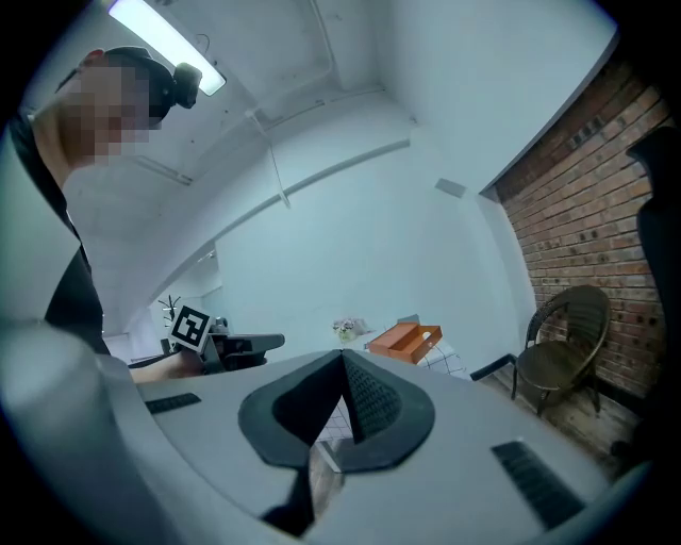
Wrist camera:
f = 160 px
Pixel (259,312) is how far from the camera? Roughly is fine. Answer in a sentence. Relative to the camera, pixel (259,312) sits at a depth of 1.3 m.
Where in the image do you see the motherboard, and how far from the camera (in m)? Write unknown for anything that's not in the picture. unknown
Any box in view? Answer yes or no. Yes
